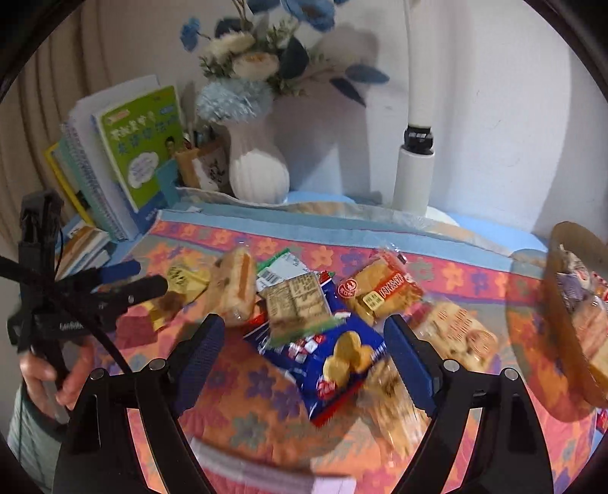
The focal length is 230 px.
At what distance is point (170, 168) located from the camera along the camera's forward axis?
395 mm

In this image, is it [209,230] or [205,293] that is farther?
[209,230]

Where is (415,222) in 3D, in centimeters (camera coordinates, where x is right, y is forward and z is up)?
(14.3, 26.7, 3.9)

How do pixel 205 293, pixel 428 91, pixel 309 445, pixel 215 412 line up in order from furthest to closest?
pixel 205 293, pixel 428 91, pixel 215 412, pixel 309 445

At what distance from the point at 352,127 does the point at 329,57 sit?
0.368 ft

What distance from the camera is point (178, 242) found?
13.04 inches

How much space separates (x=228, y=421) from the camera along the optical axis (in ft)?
0.49

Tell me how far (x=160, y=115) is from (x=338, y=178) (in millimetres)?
356

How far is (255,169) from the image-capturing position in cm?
31.0

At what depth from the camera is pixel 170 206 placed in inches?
16.38

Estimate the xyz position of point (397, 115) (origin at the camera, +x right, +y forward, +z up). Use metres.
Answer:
(0.132, 0.263, 0.192)

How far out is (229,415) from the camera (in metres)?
0.15

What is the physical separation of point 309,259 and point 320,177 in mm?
177

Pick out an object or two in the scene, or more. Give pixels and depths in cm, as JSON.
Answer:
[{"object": "blue biscuit bag", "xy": [326, 357], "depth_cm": 15.5}]

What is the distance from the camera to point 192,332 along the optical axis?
218mm

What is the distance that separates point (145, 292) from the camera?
6.19 inches

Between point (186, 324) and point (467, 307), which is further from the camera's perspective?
point (186, 324)

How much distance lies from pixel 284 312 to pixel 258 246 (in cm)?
15.5
